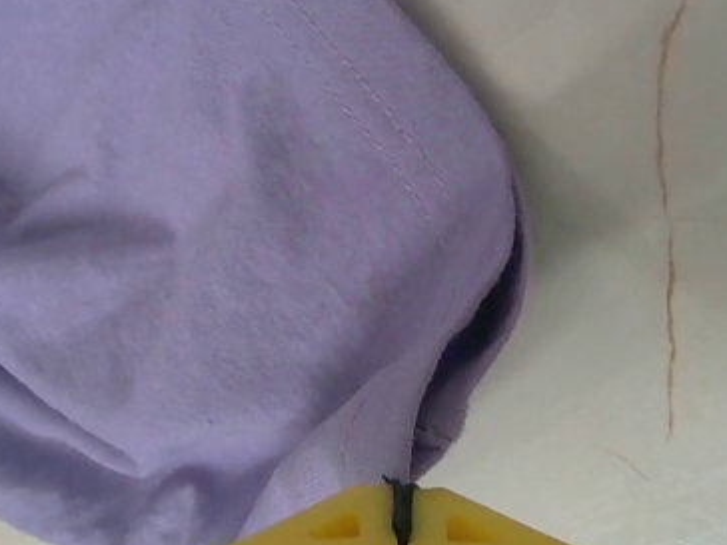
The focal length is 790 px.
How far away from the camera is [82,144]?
17.7cm

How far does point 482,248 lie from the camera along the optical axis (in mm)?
127

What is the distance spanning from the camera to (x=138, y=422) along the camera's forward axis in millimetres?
174

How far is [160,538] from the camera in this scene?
189 mm

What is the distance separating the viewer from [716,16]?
0.345 ft

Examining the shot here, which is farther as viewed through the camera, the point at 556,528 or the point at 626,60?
the point at 556,528

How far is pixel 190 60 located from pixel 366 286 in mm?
56

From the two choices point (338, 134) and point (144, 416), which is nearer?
point (338, 134)

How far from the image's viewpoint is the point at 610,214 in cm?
12.2

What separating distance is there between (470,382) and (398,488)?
47 mm

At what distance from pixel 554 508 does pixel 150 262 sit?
9.4cm

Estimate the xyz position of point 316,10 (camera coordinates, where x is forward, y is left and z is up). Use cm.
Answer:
(13.4, 0.8, 4.5)

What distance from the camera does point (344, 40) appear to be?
0.13 meters

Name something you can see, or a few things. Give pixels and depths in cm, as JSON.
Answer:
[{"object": "purple cloth", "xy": [162, 168], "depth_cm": 16.3}]

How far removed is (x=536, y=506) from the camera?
0.14m

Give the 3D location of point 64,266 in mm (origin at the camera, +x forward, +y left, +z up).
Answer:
(175, 66, 1)

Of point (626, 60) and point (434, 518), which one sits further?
point (626, 60)
